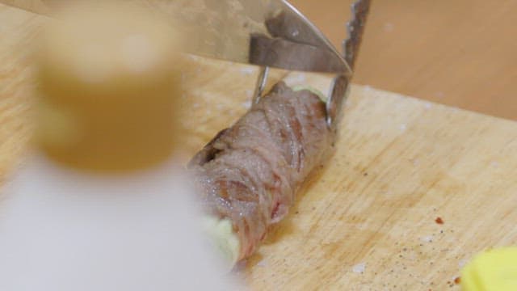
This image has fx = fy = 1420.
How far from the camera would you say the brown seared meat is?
about 695 mm
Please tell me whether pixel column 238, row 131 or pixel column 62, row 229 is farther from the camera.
pixel column 238, row 131
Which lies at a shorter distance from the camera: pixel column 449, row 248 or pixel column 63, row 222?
pixel column 63, row 222
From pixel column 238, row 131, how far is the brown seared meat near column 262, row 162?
about 27 mm
